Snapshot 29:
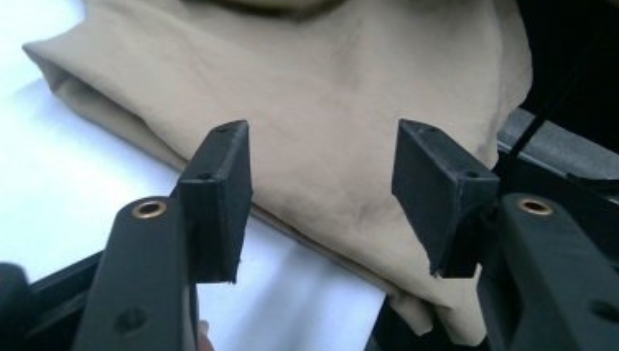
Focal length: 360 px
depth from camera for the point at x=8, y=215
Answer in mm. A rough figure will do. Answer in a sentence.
The camera is separated from the point at x=8, y=215 by 123 millimeters.
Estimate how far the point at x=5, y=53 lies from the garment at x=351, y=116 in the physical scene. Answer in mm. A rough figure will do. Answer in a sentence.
The distance separating the garment at x=351, y=116 and the point at x=5, y=53 is roughly 171 millimeters.
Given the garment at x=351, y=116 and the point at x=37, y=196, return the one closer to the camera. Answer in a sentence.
In this photo, of the garment at x=351, y=116 and the point at x=37, y=196, the one closer to the camera is the point at x=37, y=196.
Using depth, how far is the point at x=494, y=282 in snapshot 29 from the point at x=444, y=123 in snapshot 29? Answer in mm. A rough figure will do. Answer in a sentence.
distance from the point at x=494, y=282 in snapshot 29 to the point at x=444, y=123 in snapshot 29 is roughly 131 millimeters
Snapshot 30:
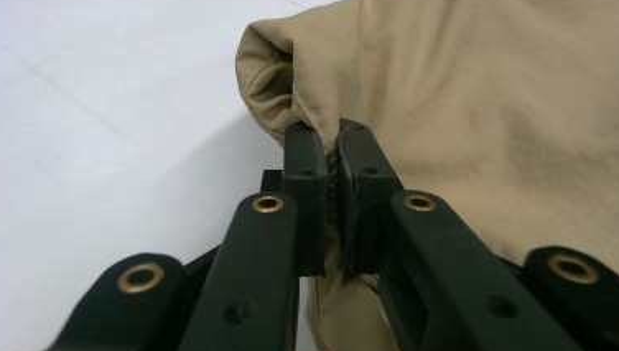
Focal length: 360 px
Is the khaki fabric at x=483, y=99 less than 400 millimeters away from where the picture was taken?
yes
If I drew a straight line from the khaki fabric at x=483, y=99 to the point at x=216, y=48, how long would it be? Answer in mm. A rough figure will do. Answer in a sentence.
A straight line from the khaki fabric at x=483, y=99 to the point at x=216, y=48 would be 133 millimeters long.
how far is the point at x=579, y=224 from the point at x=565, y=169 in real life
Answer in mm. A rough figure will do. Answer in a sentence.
The point at x=565, y=169 and the point at x=579, y=224 are 24 millimeters apart.
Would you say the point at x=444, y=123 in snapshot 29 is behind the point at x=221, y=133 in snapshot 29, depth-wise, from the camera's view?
yes
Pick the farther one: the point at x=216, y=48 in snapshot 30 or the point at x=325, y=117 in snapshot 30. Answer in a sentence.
Between the point at x=216, y=48 in snapshot 30 and the point at x=325, y=117 in snapshot 30, the more distant from the lens is the point at x=216, y=48 in snapshot 30.
